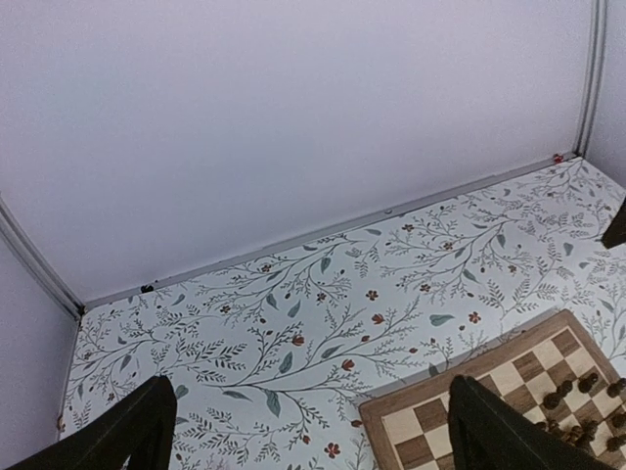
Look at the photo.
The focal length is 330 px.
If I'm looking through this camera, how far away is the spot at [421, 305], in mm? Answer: 415
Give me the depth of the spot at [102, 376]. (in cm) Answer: 40.8
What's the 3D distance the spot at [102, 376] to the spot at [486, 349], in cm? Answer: 53.8
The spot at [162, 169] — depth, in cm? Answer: 45.5
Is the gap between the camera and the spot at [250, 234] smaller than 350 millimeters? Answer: no
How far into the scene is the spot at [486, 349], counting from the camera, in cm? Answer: 34.5
